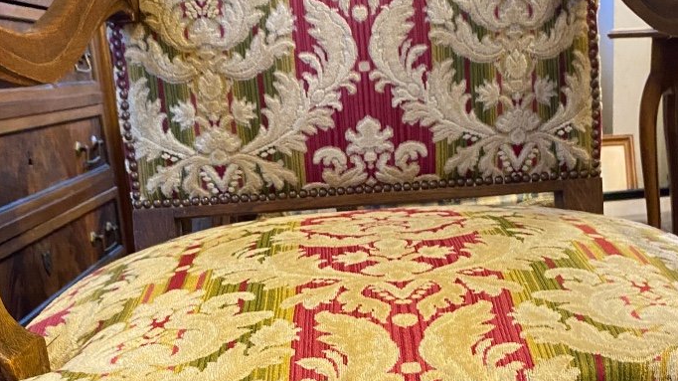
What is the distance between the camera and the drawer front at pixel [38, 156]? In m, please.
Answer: Around 1.97 m.
